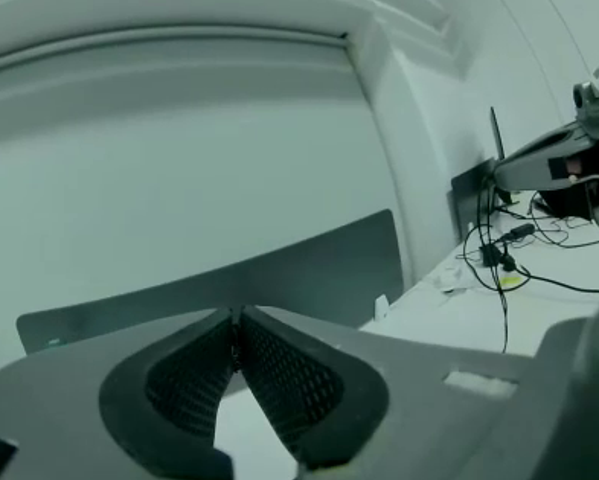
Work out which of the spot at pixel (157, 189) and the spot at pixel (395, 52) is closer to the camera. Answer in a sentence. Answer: When the spot at pixel (157, 189) and the spot at pixel (395, 52) are compared by distance to the camera, the closer is the spot at pixel (157, 189).
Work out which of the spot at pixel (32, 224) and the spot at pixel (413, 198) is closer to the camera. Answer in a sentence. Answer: When the spot at pixel (32, 224) and the spot at pixel (413, 198) are compared by distance to the camera, the closer is the spot at pixel (32, 224).
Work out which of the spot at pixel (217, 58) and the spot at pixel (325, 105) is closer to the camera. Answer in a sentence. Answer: When the spot at pixel (217, 58) and the spot at pixel (325, 105) are compared by distance to the camera, the closer is the spot at pixel (217, 58).
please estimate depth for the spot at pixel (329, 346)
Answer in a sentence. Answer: The camera depth at the spot at pixel (329, 346) is 7.9 cm.
